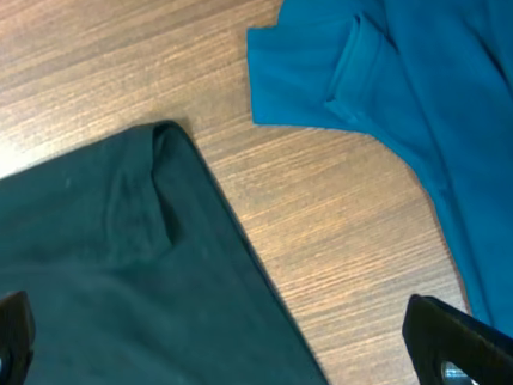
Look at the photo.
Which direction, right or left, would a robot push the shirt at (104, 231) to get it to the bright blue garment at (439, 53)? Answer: right
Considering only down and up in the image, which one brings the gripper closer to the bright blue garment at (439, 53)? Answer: up
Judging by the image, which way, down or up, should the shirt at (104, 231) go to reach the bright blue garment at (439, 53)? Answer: up
